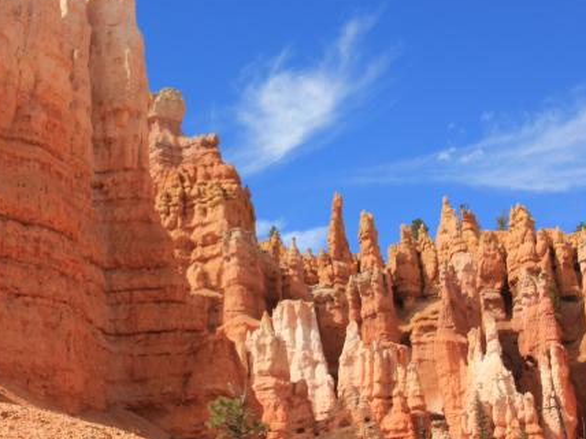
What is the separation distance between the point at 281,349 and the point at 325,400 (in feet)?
24.0

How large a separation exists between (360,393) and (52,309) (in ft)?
78.6

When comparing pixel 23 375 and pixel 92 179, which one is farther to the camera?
pixel 92 179

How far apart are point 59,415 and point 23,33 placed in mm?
14445

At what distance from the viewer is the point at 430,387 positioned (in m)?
73.2

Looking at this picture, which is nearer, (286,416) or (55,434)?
(55,434)

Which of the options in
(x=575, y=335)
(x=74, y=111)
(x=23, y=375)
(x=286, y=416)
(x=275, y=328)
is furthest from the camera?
(x=575, y=335)

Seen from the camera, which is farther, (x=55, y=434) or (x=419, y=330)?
(x=419, y=330)

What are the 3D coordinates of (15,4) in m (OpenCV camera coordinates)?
(-8.83, -6.85, 42.36)

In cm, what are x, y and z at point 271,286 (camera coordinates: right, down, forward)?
(-118, 372, 7450)

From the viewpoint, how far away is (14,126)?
40.9 metres

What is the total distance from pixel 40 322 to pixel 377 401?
84.2ft

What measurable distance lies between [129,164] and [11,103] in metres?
7.75

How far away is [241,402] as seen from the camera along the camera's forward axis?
42.2 meters

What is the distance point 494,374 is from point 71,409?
33.6m

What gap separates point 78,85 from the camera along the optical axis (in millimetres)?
45752

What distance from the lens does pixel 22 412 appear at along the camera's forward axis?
31382mm

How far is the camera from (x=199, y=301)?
49425mm

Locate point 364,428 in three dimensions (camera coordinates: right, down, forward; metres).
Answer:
(2.47, 7.22, 46.46)

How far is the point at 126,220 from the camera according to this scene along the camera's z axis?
4749 centimetres

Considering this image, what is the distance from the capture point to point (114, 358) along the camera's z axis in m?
45.8

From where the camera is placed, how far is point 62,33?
44716 millimetres

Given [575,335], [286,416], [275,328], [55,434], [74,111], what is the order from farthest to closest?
[575,335] → [275,328] → [286,416] → [74,111] → [55,434]
